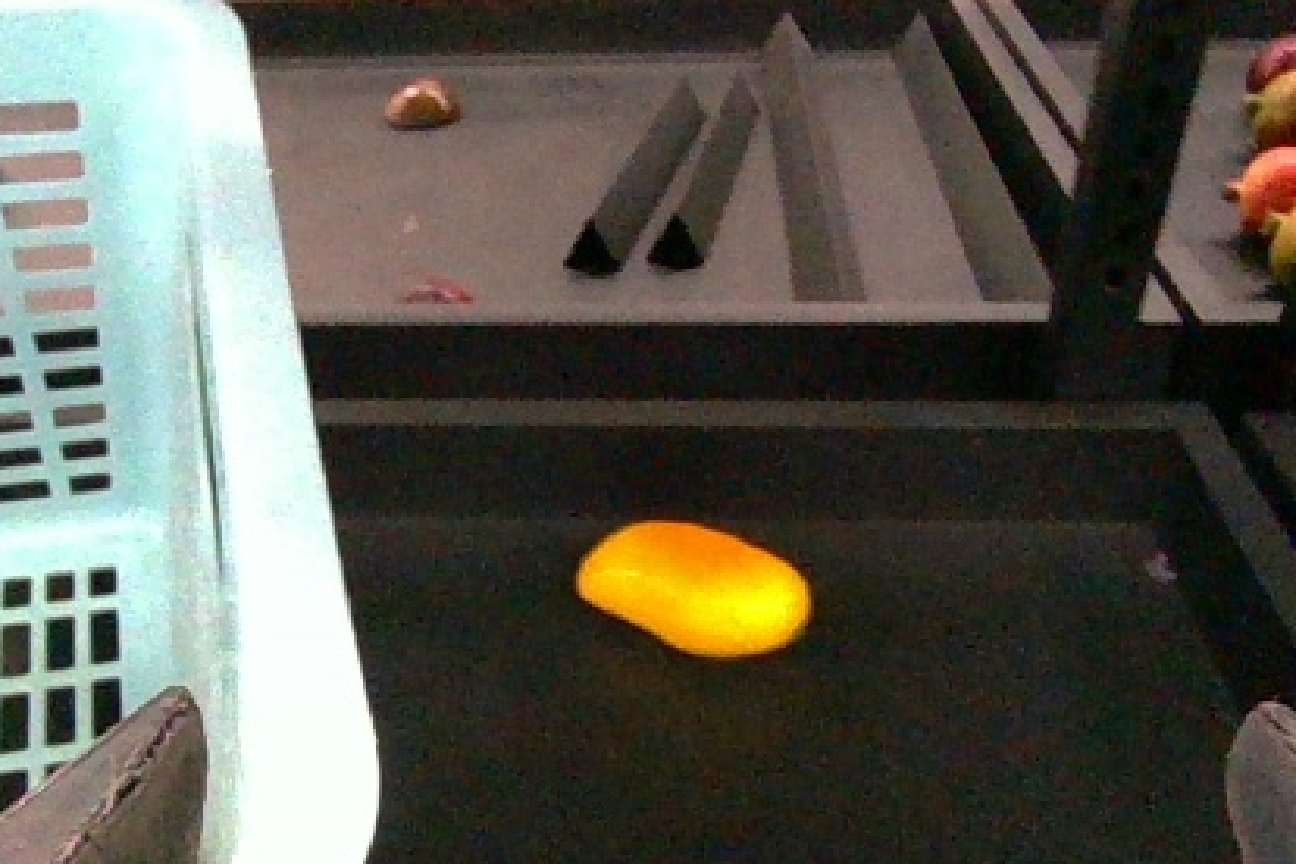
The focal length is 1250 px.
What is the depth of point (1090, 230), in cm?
70.4
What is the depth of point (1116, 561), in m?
0.723
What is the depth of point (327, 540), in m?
0.215
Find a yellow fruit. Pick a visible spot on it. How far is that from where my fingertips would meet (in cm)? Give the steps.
Where the fingertips would meet: at (712, 742), depth: about 10.0 cm
Yellow fruit: at (709, 590), depth: about 64.0 cm
Forward = object depth - fingertip depth = 64.0 - 10.0 = 54.0 cm
Right of the fingertips: about 4.0 cm
Down from the fingertips: about 4.3 cm
Total distance = sqrt(forward^2 + right^2 + down^2) = sqrt(54.0^2 + 4.0^2 + 4.3^2) = 54.3 cm
